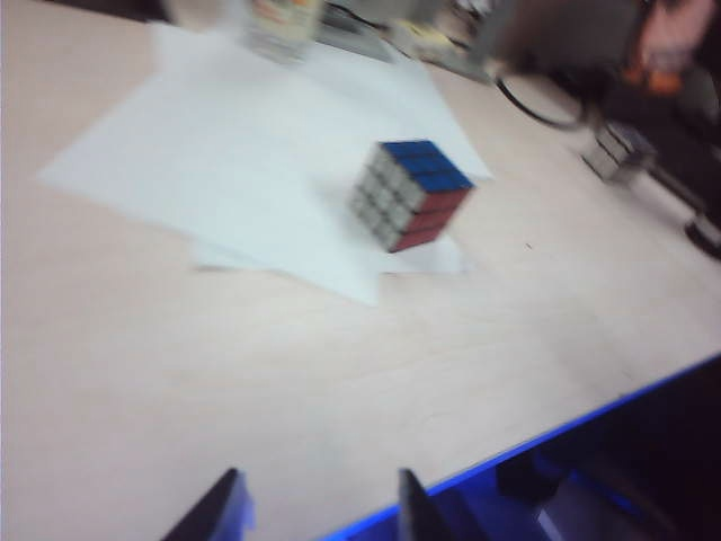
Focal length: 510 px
the spot at pixel [682, 229] / the spot at pixel [505, 266] distance (centimetres) ... 37
measured distance the spot at pixel [489, 231] to the spot at pixel [452, 452] (centimetres) ... 23
the spot at pixel [682, 229] vs the spot at pixel [452, 452] nearer camera ... spot at pixel [452, 452]
